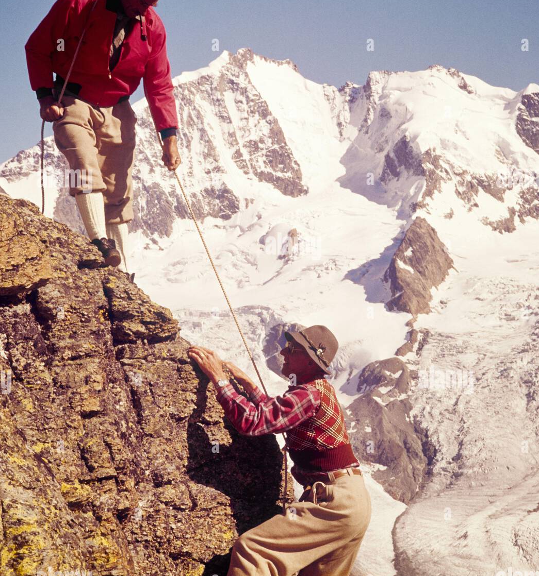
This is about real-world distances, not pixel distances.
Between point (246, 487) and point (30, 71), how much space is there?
5.01m

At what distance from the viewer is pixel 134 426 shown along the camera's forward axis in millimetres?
6864

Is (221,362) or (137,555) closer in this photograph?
(137,555)

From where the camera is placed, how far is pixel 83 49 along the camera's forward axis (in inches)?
304

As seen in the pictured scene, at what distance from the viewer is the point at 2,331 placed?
20.9 ft

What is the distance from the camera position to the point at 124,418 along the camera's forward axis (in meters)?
6.77

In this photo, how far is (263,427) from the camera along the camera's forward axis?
621 cm

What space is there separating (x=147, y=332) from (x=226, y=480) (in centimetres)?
177

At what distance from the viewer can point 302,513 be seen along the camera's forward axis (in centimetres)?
620

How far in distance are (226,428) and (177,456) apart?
0.62 meters

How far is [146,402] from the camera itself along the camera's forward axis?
23.1ft

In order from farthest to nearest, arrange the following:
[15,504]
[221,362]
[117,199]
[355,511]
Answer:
[117,199] > [221,362] > [355,511] > [15,504]

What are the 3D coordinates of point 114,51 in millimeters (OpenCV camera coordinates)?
(-1716, -2630, 7871)

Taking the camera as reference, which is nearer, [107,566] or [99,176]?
[107,566]

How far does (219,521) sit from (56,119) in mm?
4652

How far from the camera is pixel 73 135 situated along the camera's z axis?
7.90 metres

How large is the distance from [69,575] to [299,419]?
7.34 ft

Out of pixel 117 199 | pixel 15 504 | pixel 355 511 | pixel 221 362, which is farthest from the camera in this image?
pixel 117 199

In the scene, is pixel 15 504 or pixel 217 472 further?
pixel 217 472

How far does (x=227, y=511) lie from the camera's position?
6.85 meters

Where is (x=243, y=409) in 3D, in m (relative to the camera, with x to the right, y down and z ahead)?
(-0.23, 1.09, 6.38)

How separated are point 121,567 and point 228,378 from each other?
88.8 inches

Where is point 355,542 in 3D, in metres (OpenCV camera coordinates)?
(0.77, 2.26, 6.32)
